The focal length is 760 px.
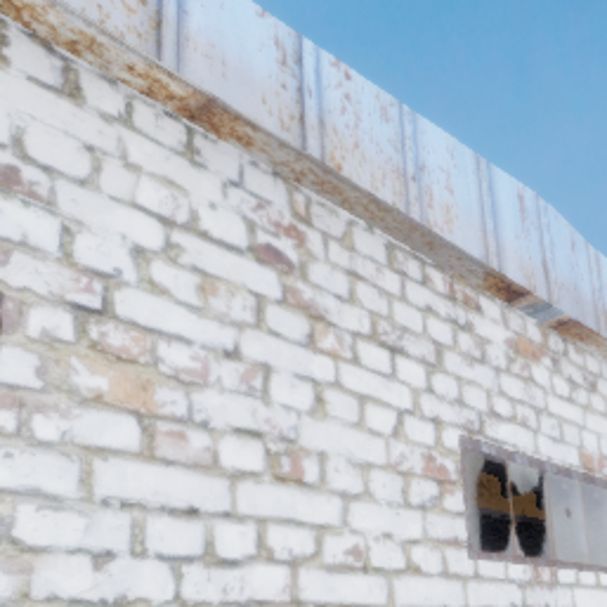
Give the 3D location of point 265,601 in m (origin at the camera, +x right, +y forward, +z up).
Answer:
(-0.23, 4.25, -1.72)

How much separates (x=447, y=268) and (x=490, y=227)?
0.60m

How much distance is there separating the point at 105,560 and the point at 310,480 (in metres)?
1.47

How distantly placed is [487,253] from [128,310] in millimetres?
3542

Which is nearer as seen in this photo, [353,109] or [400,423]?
[400,423]

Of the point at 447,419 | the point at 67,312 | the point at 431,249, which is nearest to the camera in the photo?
the point at 67,312

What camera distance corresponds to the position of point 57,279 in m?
4.26

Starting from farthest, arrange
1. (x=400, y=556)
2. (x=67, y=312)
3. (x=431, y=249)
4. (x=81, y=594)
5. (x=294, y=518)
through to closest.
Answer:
1. (x=431, y=249)
2. (x=400, y=556)
3. (x=294, y=518)
4. (x=67, y=312)
5. (x=81, y=594)

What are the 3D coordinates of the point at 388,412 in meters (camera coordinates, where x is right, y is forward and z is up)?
(0.64, 5.60, -0.81)

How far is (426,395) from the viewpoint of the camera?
19.6ft

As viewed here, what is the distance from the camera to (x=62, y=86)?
4.78m

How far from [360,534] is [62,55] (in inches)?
128

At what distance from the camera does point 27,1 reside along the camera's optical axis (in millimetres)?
4622

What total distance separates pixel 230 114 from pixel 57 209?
1356 mm

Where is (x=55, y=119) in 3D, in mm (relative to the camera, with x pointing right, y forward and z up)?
(-1249, 4657, 903)

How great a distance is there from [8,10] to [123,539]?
2790mm

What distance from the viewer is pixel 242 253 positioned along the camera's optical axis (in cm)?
521

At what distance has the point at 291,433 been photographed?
192 inches

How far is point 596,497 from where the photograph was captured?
790cm

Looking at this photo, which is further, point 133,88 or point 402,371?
point 402,371

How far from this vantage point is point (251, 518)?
14.5 feet

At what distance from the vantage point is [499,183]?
7458 millimetres

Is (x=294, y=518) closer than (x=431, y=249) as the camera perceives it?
Yes
